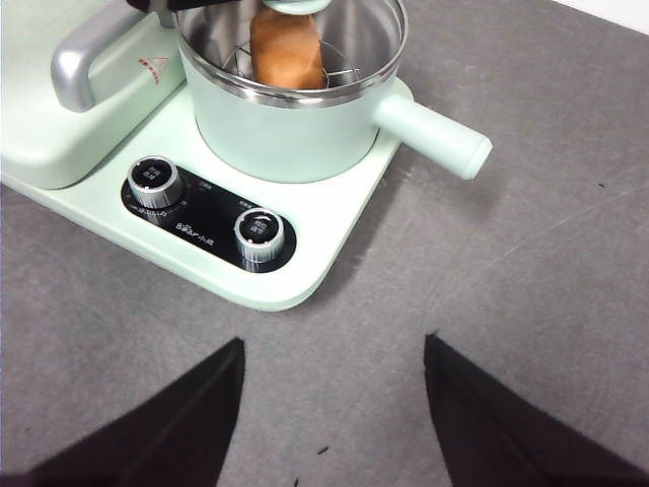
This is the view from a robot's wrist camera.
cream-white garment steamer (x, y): not in frame
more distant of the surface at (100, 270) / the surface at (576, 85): surface at (576, 85)
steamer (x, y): (294, 133)
